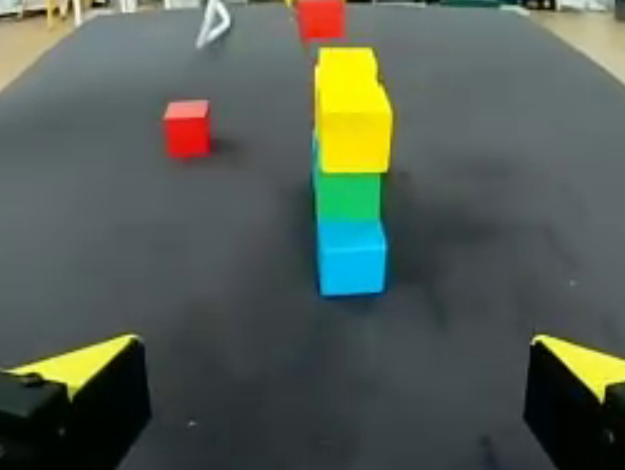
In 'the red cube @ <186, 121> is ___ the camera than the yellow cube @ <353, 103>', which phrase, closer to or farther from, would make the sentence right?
farther from
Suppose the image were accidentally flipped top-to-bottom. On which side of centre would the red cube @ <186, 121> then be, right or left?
left
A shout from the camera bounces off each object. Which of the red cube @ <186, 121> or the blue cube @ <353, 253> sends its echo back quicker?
the blue cube
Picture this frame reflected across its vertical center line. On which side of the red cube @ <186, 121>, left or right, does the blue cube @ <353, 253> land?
left
